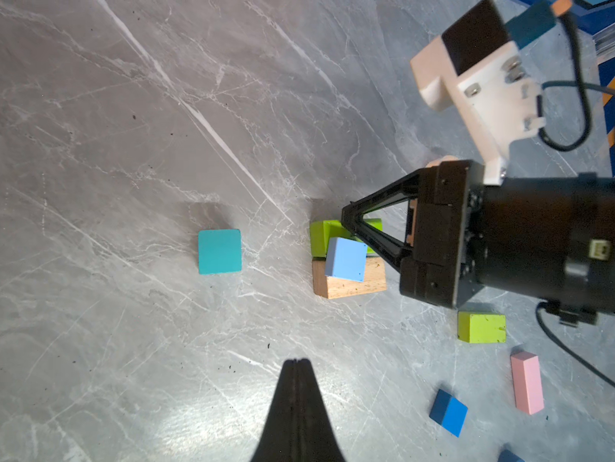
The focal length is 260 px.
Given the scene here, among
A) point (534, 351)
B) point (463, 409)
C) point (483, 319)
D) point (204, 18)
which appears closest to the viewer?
point (204, 18)

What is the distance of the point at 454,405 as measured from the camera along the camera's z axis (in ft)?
0.923

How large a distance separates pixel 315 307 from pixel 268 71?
0.700 ft

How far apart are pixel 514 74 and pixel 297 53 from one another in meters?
0.188

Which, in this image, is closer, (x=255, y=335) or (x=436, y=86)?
(x=436, y=86)

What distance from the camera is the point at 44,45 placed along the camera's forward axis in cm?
17.7

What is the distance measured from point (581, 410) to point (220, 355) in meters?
0.517

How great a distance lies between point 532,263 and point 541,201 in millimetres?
28

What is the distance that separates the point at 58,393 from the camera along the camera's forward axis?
168 millimetres

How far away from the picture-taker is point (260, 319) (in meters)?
0.223

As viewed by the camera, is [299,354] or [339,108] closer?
[299,354]

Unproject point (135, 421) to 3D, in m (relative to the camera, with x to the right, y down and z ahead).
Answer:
(-0.124, 0.129, 0.184)

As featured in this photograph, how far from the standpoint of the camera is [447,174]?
124 millimetres

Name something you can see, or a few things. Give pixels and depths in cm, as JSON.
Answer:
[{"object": "teal cube", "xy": [219, 251], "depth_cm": 18.5}]

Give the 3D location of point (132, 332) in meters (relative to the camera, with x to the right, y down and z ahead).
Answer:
(-0.129, 0.070, 0.186)

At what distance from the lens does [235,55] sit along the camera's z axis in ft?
0.757

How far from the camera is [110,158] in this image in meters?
0.188

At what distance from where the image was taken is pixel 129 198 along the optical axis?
191mm
